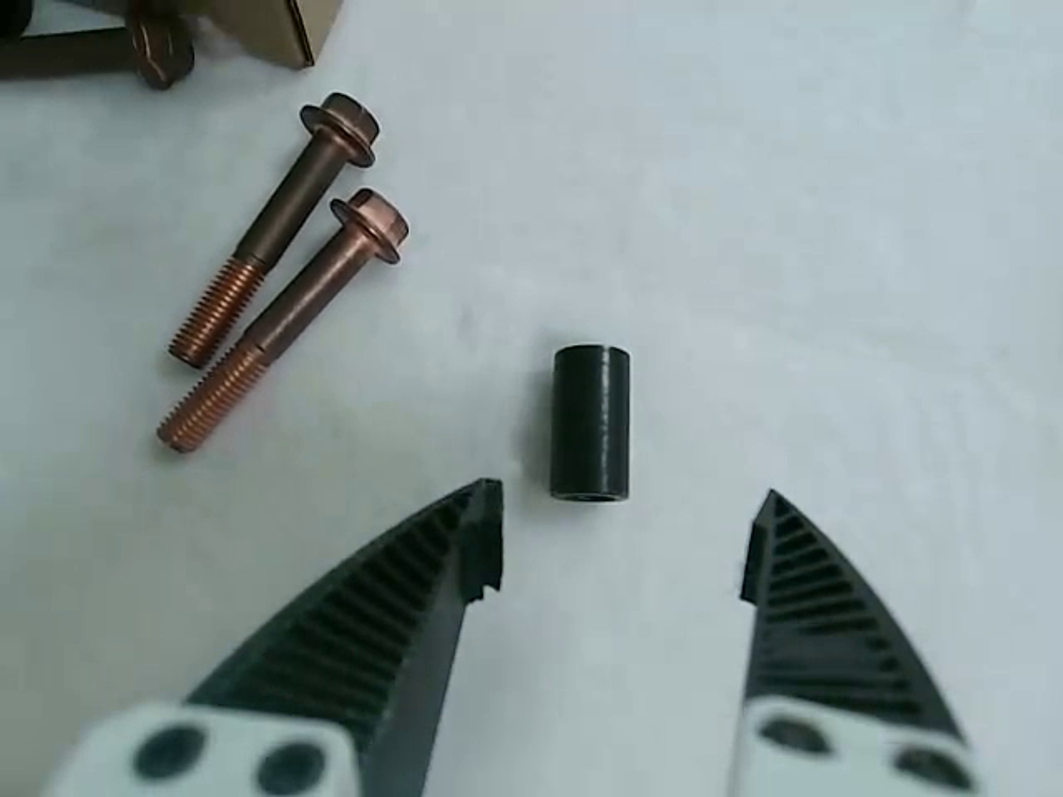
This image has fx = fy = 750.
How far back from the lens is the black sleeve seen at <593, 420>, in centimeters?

16.5 centimeters

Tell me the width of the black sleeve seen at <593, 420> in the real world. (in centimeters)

1.7 centimeters

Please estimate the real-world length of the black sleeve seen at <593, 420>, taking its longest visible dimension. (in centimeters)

3.5 centimeters

